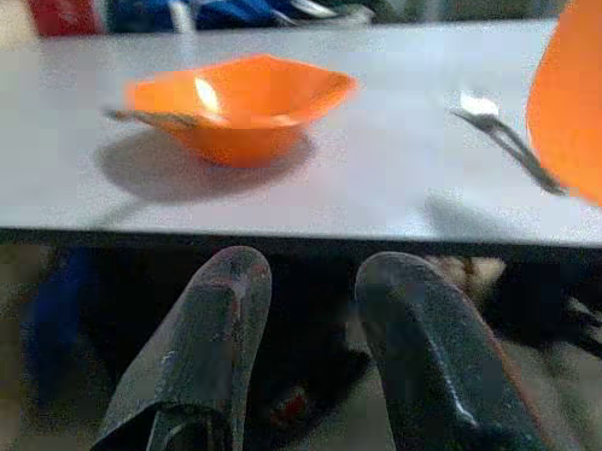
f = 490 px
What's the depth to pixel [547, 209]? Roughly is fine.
The camera is 14 inches from pixel [547, 209].
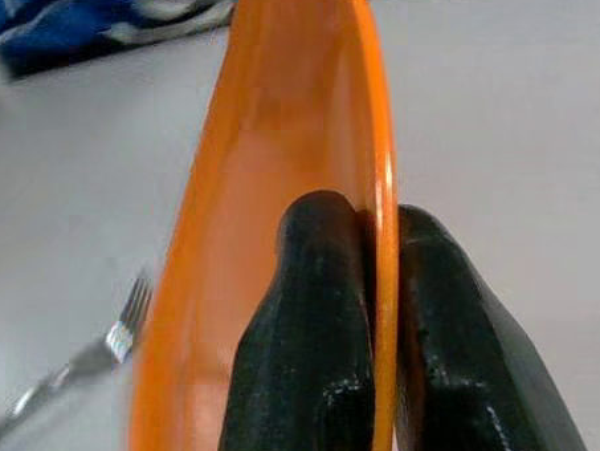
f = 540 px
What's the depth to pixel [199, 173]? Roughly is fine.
The camera is 9 inches from pixel [199, 173].
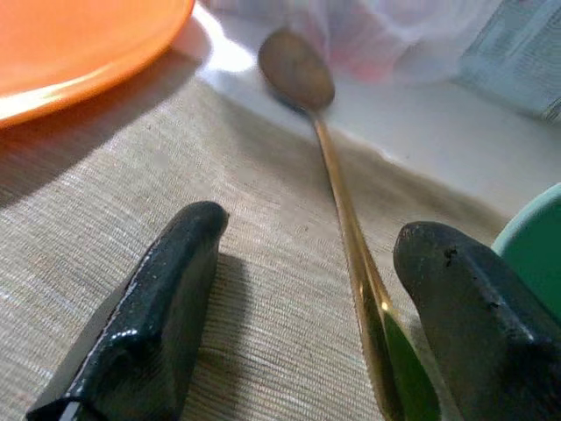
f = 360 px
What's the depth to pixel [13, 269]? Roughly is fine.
The camera is 3 inches from pixel [13, 269].
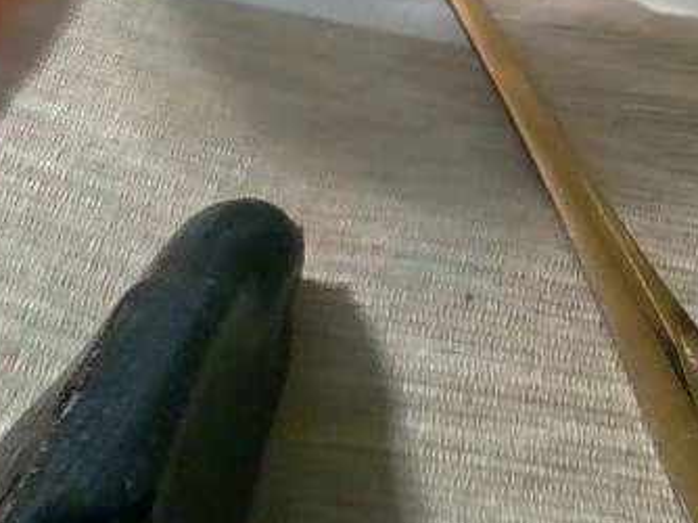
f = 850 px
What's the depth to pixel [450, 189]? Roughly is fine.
The camera is 4 inches from pixel [450, 189].
